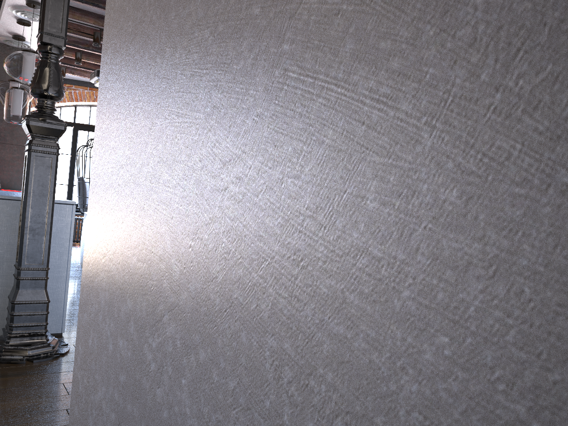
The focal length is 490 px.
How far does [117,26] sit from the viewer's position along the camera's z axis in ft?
3.22

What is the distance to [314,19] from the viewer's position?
426 mm

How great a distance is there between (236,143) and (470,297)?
1.05 feet

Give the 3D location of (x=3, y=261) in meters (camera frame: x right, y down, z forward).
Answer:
(-1.64, 0.26, 2.87)

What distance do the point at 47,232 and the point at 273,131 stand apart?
2.57 meters

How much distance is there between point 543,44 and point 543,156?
59mm

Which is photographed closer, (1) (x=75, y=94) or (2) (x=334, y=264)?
(2) (x=334, y=264)

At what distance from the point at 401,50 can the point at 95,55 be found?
698 centimetres

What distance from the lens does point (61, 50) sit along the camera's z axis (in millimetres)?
2700

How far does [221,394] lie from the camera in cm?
52

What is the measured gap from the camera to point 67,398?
2159mm

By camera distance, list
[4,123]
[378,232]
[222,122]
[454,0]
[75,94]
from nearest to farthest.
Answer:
[454,0] < [378,232] < [222,122] < [4,123] < [75,94]

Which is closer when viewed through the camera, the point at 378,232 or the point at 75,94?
the point at 378,232

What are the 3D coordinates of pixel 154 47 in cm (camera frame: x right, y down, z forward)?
(-21, -27, 78)

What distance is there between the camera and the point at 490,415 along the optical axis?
265 mm

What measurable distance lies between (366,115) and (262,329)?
22 centimetres

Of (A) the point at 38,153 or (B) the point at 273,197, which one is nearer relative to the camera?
(B) the point at 273,197

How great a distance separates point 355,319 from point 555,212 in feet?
0.53

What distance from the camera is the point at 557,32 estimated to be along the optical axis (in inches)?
9.8

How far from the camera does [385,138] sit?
13.6 inches

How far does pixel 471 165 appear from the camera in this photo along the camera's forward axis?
29 cm

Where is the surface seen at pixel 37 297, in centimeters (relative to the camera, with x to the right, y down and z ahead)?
(-134, 44, 267)

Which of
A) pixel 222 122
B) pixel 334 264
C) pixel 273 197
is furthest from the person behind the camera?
pixel 222 122
